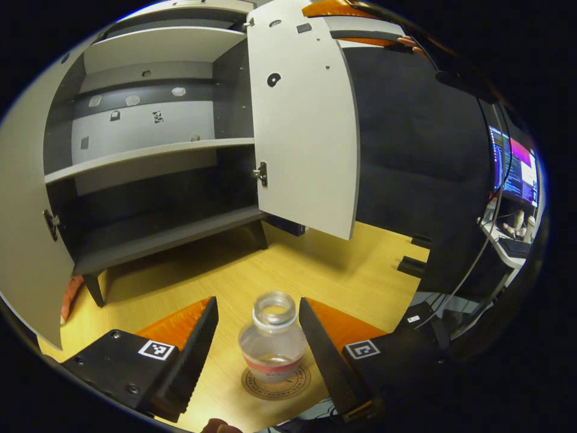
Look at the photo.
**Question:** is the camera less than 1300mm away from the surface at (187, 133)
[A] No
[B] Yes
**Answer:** B

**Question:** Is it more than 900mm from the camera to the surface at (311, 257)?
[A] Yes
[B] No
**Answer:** B

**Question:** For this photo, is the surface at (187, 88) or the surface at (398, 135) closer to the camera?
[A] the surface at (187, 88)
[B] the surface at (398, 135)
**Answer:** A

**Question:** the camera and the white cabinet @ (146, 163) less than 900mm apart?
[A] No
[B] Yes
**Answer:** B

